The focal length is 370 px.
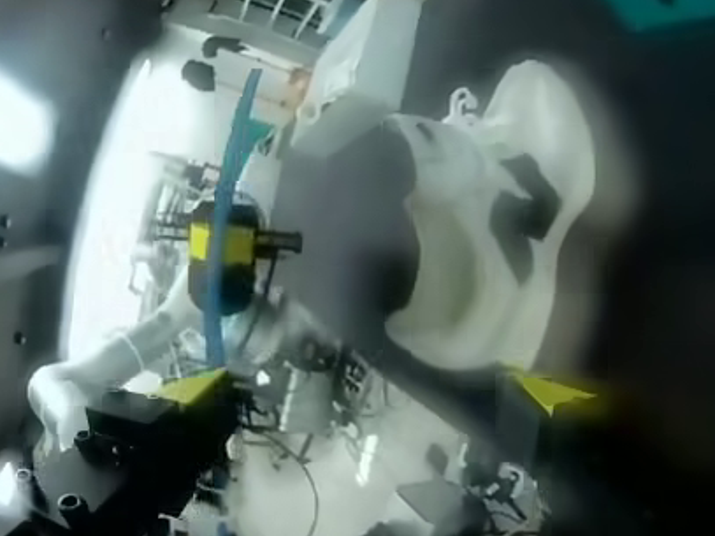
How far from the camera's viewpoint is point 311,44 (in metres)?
4.627

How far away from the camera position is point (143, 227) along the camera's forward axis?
1.585 meters

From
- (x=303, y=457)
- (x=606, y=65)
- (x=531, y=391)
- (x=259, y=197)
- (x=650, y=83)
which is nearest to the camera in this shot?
(x=531, y=391)

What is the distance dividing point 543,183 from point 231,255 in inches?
10.19

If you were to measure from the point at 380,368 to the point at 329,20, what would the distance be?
3.953 m

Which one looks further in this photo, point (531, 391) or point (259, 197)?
point (259, 197)

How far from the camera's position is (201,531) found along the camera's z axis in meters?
3.872

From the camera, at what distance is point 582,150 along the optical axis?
0.249 m

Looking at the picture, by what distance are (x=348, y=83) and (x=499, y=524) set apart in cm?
121.3

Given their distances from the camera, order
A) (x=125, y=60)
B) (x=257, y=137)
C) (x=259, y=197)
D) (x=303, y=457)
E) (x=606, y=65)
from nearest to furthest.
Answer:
(x=606, y=65) < (x=259, y=197) < (x=257, y=137) < (x=303, y=457) < (x=125, y=60)

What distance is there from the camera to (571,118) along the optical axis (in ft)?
0.813

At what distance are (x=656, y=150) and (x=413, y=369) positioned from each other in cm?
34.2

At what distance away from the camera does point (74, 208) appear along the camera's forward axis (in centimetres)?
368.3

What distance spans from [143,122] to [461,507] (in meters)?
5.062

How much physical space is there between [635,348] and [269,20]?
5729 mm

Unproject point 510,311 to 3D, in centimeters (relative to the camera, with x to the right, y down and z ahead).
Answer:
(11.5, 3.5, 26.4)

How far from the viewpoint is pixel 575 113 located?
0.249 meters

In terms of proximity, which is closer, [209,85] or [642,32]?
[642,32]

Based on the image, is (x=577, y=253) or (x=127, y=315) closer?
(x=577, y=253)

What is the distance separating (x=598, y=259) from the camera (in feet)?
0.800

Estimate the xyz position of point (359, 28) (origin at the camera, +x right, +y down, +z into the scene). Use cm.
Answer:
(0.0, -48.2, 64.0)

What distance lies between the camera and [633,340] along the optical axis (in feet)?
0.669

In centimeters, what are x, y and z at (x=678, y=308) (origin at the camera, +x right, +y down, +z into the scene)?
(21.1, 3.2, 17.6)
